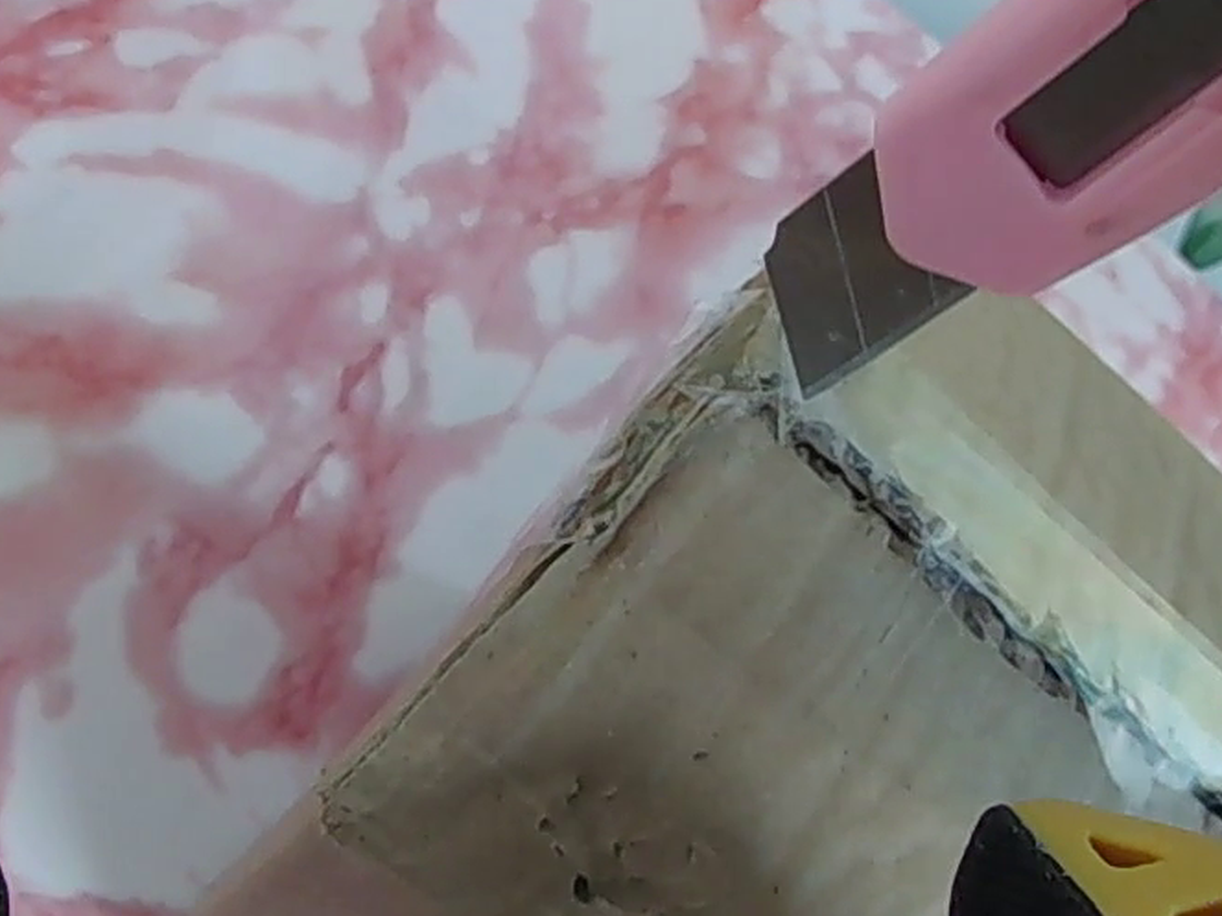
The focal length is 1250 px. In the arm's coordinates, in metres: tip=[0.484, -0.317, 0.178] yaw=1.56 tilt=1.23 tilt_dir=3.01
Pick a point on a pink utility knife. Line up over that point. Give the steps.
Pink utility knife: pixel (1093, 117)
Spot straight below the gripper: (374, 872)
Error right in the picture ≈ 0.044 m
Error up in the picture ≈ 0.045 m
Picture right, in the arm's axes = (cos(yaw), sin(yaw)) = (cos(1.56), sin(1.56)) = (0.011, 1.000)
Picture up, in the arm's axes = (-sin(yaw), cos(yaw)) = (-1.000, 0.011)
Move = error right × picture right + error up × picture up = 0.044 × (0.011, 1.000) + 0.045 × (-1.000, 0.011) = (-0.045, 0.044) m
Goal = tip + move = (0.484, -0.317) + (-0.045, 0.044) = (0.439, -0.273) m
Length of the move = √((-0.045)² + 0.044²) = 0.063 m
Lined up before moving (within 0.02 m)? 0.063 ≥ 0.02, so no
